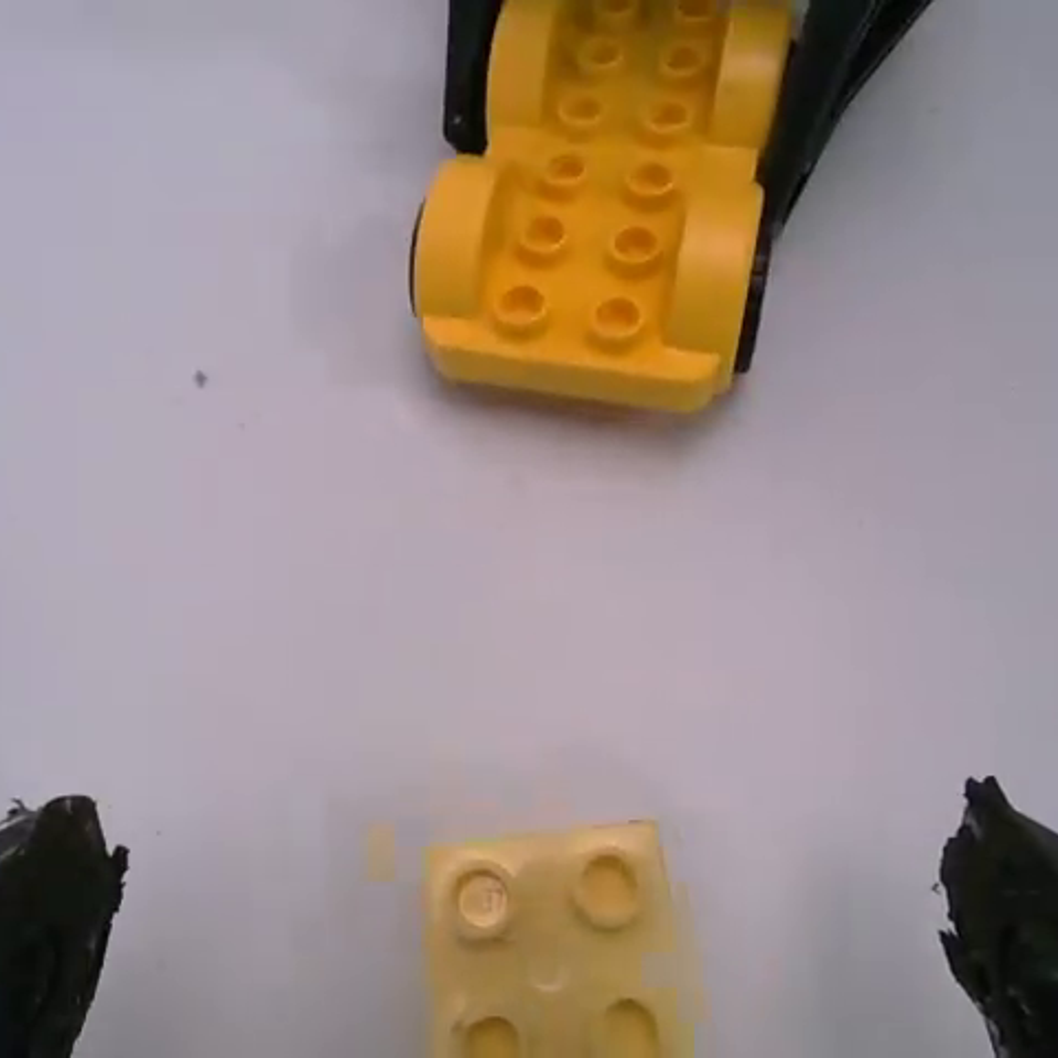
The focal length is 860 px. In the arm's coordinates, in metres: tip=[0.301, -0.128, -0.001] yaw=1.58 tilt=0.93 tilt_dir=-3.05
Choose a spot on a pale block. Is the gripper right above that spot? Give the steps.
Pale block: at (543, 946)
Where the gripper would land: (540, 868)
Error right in the image ≈ 0.001 m
Error up in the image ≈ -0.010 m
Image right, in the arm's axes = (cos(yaw), sin(yaw)) = (cos(1.58), sin(1.58)) = (-0.009, 1.000)
Image up, in the arm's axes = (-sin(yaw), cos(yaw)) = (-1.000, -0.009)
Move = error right × image right + error up × image up = 0.001 × (-0.009, 1.000) + (-0.010) × (-1.000, -0.009) = (0.010, 0.001) m
Target = tip + move = (0.301, -0.128) + (0.010, 0.001) = (0.311, -0.127) m
Distance to move = √(0.010² + 0.001²) = 0.010 m
Lined up (within 0.02 m)? 0.010 < 0.02, so yes
